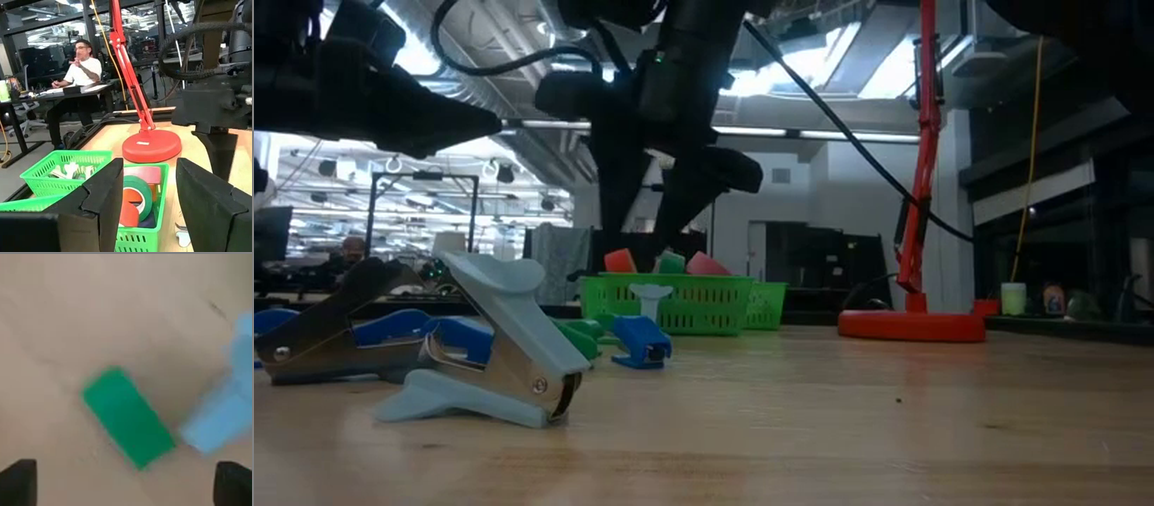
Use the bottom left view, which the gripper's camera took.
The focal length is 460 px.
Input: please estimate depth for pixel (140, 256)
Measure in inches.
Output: About 7.2 in from the camera.
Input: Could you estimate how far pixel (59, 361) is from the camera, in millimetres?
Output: Its depth is about 181 mm.
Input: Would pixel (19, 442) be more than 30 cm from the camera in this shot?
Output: No.
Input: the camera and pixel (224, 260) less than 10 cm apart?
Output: No.
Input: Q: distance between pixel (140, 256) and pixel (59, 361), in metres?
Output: Around 0.051 m, point to point.
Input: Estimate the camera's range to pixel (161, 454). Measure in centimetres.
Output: It's about 16.7 cm away.
